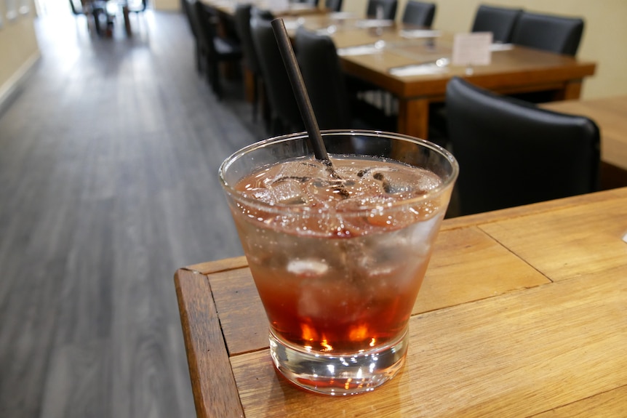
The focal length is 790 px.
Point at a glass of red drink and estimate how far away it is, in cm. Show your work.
Location: (337, 246)
Edges: (333, 392), (344, 131)
Size in pixels = √((344 - 333)² + (392 - 131)²) = 261 px
Real size ≈ 10.4 cm
Depth = focal length · real size / size in pixels = 790 · 10.4 / 261 = 31.5 cm
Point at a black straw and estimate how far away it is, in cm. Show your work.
Location: (300, 89)
Edges: (276, 19), (326, 162)
Size in pixels = √((326 - 276)² + (162 - 19)²) = 151 px
Real size ≈ 6.2 cm
Depth = focal length · real size / size in pixels = 790 · 6.2 / 151 = 32.4 cm
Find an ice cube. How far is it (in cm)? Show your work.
Location: (297, 171)
Edges: (264, 180), (324, 166)
Size in pixels = √((324 - 264)² + (180 - 166)²) = 62 px
Real size ≈ 2.6 cm
Depth = focal length · real size / size in pixels = 790 · 2.6 / 62 = 33.1 cm
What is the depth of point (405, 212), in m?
0.300
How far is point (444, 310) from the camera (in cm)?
34.2
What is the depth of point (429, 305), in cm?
34.5
